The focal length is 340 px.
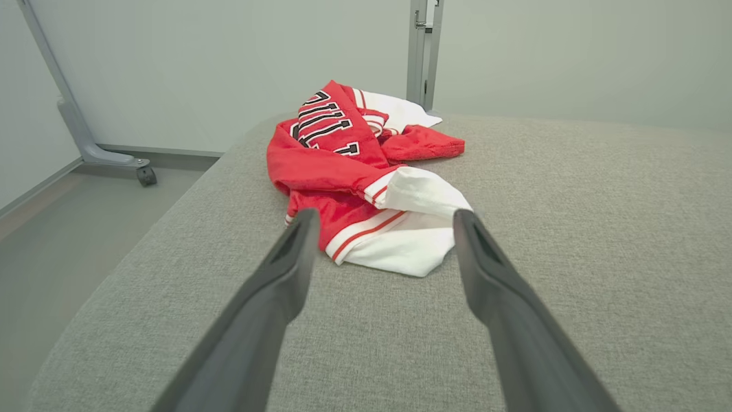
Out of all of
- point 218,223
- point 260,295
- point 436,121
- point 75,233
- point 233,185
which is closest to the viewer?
point 260,295

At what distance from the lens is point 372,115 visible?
34.7cm

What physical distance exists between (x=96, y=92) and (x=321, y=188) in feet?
3.066

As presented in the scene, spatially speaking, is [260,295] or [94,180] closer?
[260,295]

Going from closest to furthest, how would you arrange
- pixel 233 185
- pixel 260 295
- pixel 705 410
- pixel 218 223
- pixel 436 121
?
1. pixel 260 295
2. pixel 705 410
3. pixel 218 223
4. pixel 233 185
5. pixel 436 121

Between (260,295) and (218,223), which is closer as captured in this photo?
(260,295)

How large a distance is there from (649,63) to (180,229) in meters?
0.860

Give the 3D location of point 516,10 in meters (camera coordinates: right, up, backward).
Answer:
(0.290, 0.377, -0.628)

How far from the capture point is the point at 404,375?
0.194 metres

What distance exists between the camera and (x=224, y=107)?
835mm

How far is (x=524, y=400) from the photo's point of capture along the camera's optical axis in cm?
6.0

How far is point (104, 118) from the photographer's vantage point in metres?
0.906

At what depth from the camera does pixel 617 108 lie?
0.694 metres

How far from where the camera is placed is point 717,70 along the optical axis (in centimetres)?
61.4

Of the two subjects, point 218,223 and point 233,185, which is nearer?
point 218,223

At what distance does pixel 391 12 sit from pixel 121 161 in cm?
80.8

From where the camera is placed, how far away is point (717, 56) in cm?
60.1

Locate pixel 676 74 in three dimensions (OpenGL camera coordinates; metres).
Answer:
(0.627, 0.266, -0.635)

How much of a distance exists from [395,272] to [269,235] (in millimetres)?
110

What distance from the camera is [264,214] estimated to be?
30.1cm

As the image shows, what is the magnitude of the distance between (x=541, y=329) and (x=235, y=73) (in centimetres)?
85.8

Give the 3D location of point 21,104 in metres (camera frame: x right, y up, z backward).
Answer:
(-0.803, 0.238, -0.758)

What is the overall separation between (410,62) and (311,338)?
64.5 cm
